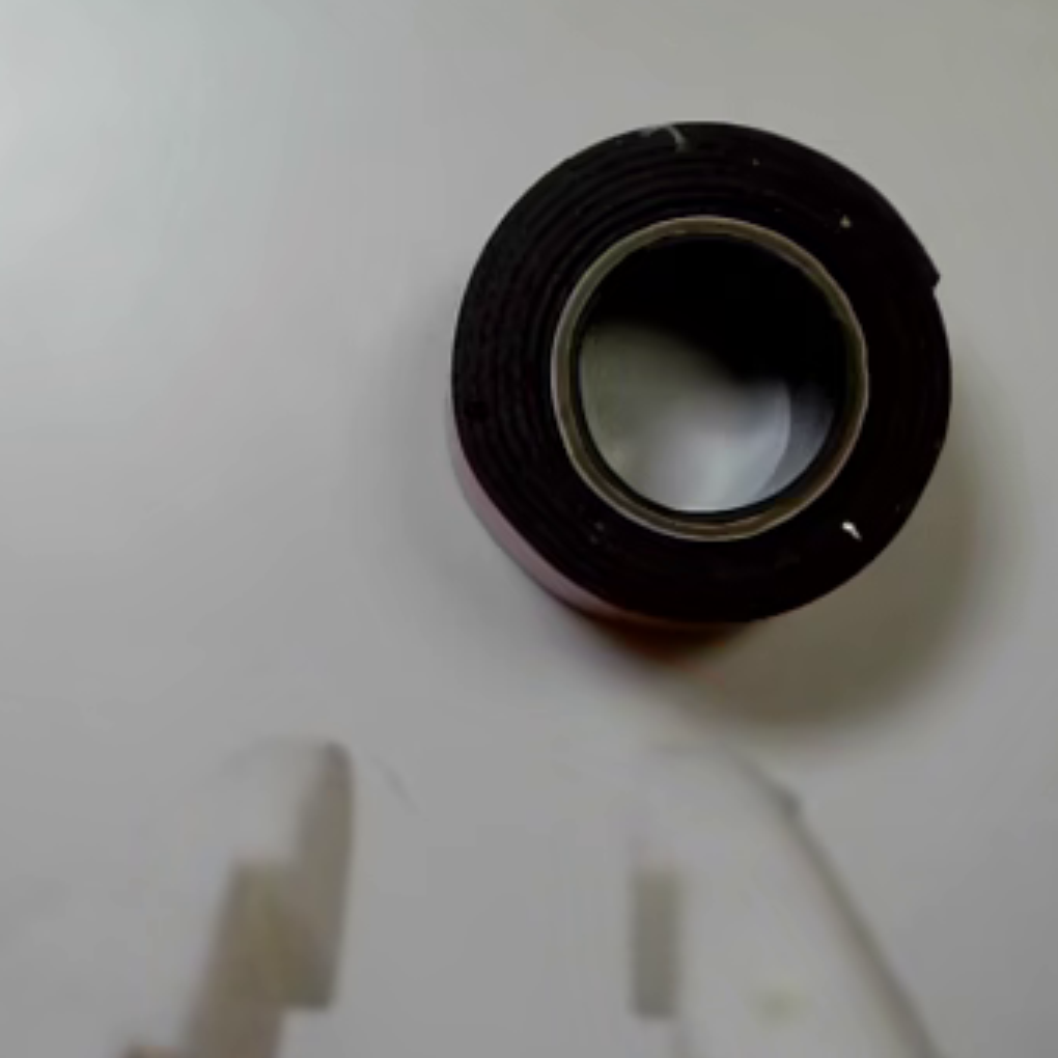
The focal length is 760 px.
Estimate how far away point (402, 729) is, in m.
0.17
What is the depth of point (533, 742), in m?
0.17
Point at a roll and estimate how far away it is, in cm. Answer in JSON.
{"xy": [511, 399], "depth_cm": 15.2}
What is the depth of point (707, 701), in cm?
17.7
